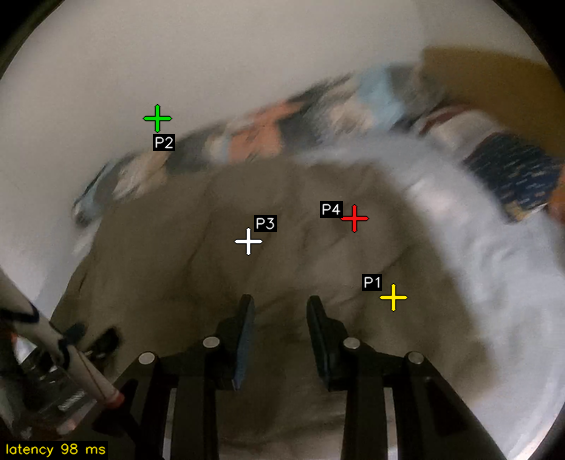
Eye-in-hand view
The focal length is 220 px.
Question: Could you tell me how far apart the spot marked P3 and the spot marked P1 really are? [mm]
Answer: ~119 mm

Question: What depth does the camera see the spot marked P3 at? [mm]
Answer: ~175 mm

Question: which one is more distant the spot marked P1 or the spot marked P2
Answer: the spot marked P2

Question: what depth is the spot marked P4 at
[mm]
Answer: ~187 mm

